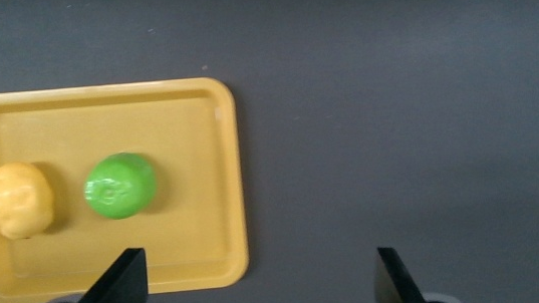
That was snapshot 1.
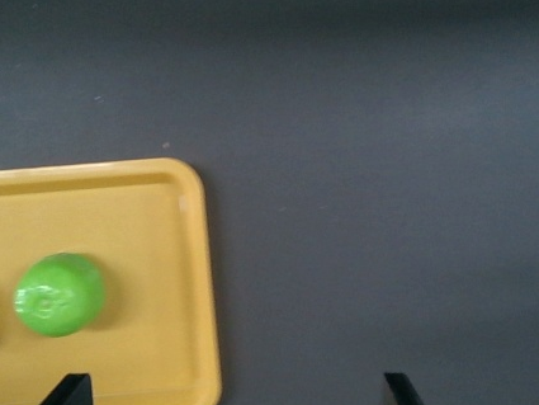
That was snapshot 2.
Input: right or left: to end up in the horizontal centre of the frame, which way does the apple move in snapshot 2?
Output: Right
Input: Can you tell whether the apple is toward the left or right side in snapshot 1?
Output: Left
